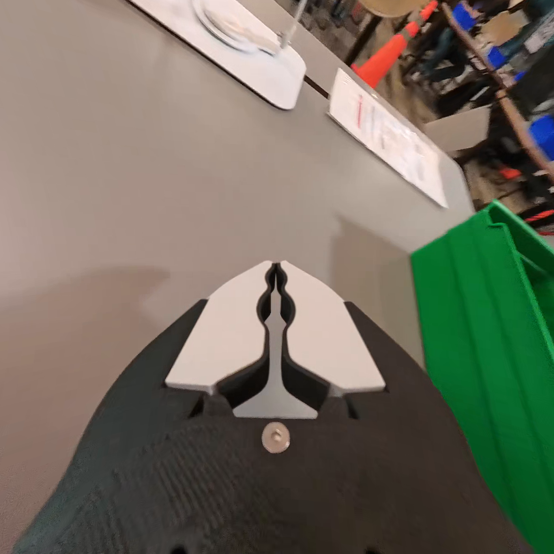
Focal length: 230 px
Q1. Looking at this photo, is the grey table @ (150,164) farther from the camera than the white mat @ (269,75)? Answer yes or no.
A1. No.

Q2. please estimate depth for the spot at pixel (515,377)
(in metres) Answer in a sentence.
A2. The depth of the spot at pixel (515,377) is 0.182 metres.

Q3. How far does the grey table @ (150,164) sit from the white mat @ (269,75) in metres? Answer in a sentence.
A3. Measured in 3D, the distance from the white mat @ (269,75) to the grey table @ (150,164) is 0.236 metres.

